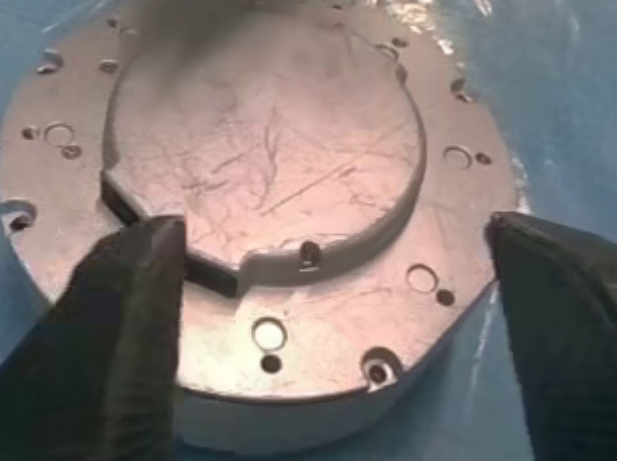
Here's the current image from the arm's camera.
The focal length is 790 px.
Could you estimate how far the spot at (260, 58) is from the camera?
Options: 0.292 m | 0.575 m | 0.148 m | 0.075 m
0.148 m
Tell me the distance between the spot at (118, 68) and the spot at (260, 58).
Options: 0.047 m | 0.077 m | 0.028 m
0.028 m
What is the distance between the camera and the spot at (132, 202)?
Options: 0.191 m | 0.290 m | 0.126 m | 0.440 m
0.126 m
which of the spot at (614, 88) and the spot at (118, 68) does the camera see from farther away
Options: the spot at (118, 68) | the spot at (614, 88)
the spot at (614, 88)
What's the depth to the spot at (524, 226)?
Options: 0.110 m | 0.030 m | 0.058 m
0.110 m
